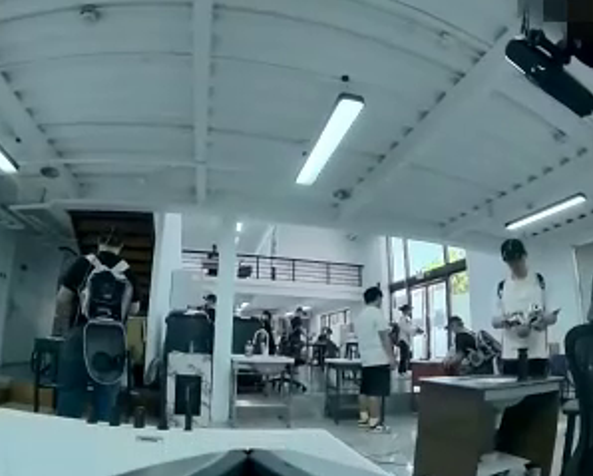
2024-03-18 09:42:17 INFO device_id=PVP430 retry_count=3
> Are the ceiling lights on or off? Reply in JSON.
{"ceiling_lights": "on"}
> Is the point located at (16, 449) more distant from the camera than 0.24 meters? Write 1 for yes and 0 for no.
1
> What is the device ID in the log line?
The device ID is PVP430.
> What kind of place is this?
It is a large indoor workspace with desks, chairs and an upper level.
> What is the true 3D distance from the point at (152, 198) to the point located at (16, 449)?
3.52 meters.
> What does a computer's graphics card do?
It processes and produces the images shown on the screen.
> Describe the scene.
Several people are standing or working in a bright, open room with a white ceiling and tall windows. A person with a backpack stands on the left, and a person in a dark cap and light top stands behind a desk on the right. More tables and people are visible further back, below a railed upper level.
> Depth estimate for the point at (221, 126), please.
2.84 meters.
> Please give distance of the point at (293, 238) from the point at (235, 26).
3.46 meters.
